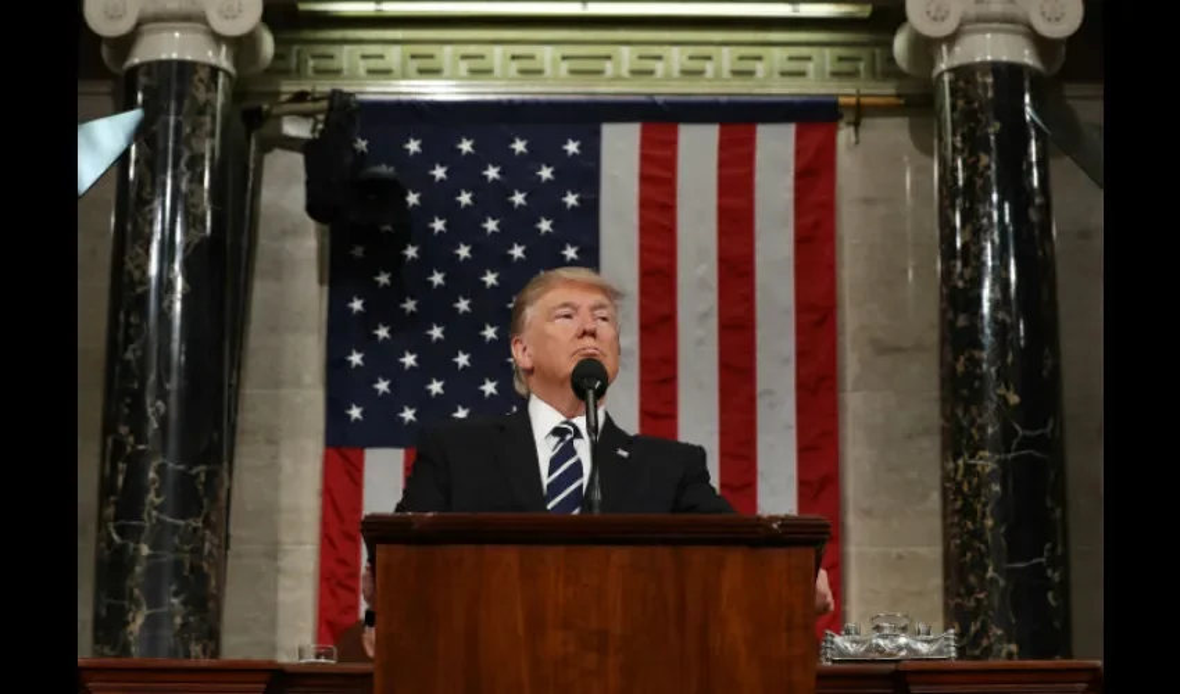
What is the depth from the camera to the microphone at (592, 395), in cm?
813.3
